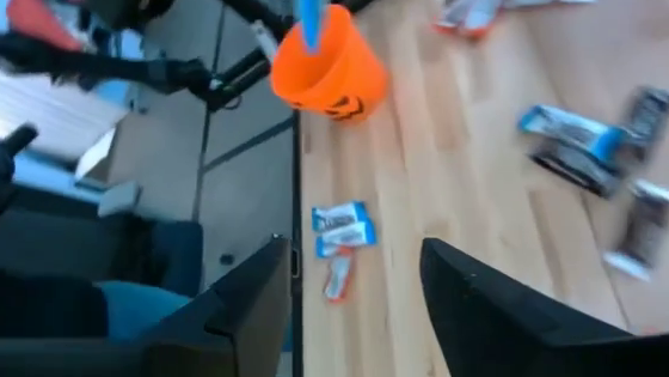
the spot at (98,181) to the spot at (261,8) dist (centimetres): 400
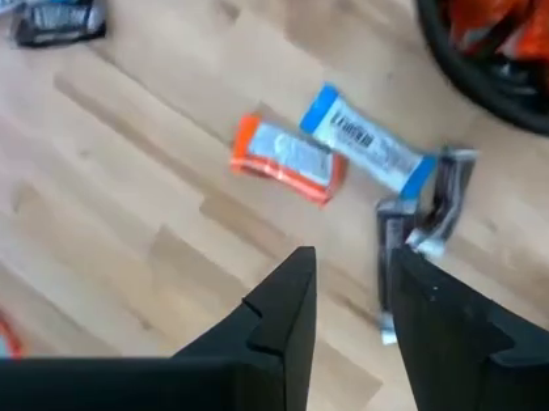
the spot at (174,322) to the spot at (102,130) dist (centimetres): 17
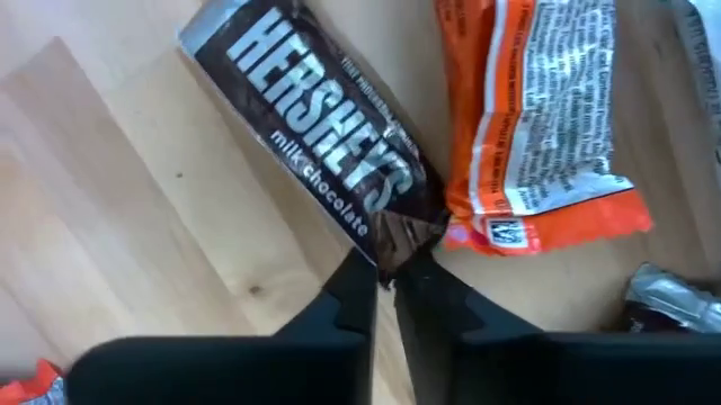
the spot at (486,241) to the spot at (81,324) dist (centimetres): 15
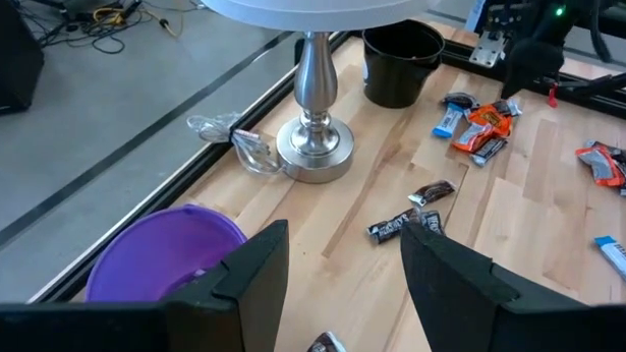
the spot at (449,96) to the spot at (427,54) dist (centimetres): 9
